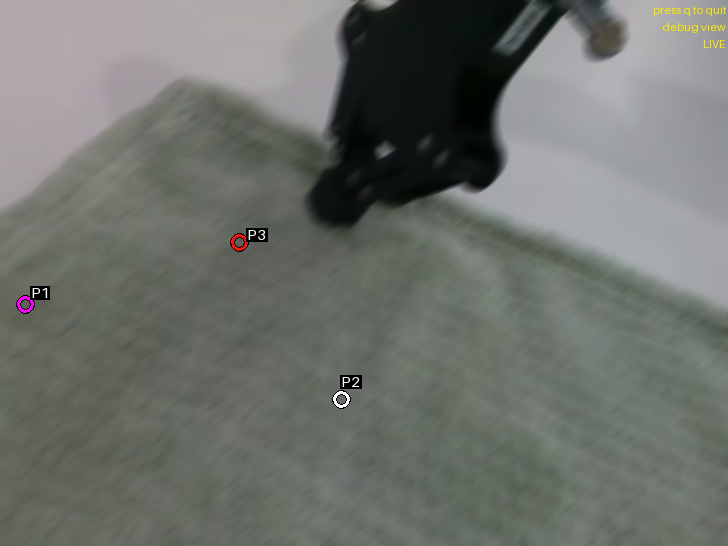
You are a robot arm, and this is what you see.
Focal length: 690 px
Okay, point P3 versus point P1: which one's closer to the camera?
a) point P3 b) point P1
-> b
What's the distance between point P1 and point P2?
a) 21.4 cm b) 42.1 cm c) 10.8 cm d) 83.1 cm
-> c
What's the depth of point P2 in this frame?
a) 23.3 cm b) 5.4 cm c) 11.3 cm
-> a
